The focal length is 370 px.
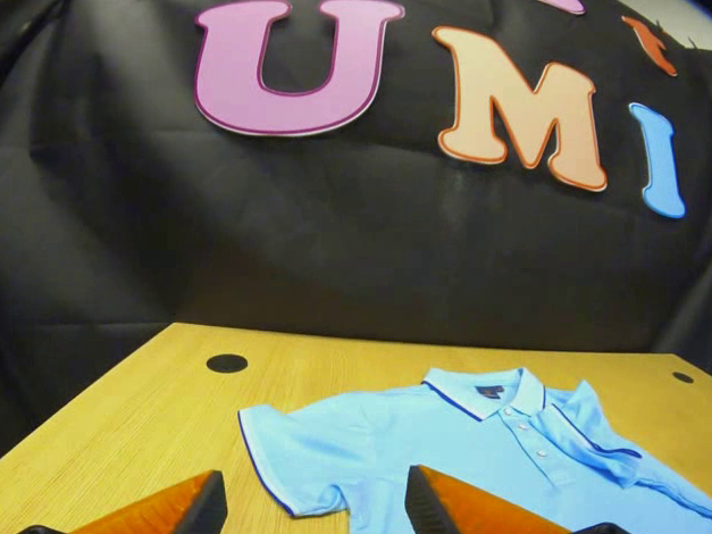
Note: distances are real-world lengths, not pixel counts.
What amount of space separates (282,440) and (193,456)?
7.8 centimetres

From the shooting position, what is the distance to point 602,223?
1.756 ft

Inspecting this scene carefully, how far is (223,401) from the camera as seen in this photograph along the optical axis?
0.33m

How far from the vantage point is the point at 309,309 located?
54.2 centimetres

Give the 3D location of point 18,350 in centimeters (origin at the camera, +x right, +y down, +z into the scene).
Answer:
(-68.6, 15.7, 48.3)

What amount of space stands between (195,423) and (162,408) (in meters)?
0.05

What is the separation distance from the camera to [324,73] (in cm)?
47.4

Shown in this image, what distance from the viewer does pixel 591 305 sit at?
565 millimetres

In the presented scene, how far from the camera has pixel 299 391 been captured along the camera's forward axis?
0.37 metres

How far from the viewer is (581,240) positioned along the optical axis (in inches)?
21.22

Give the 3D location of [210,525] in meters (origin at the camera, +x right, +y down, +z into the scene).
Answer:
(-0.049, 0.100, 0.088)

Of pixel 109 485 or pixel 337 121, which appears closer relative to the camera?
pixel 109 485

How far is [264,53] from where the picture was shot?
0.46m

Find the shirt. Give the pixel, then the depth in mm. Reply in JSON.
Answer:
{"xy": [503, 461], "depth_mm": 257}

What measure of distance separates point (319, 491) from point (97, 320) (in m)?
0.53

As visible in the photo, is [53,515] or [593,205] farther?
[593,205]

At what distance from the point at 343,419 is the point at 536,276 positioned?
0.41 metres

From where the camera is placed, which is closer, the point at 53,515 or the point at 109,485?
the point at 53,515
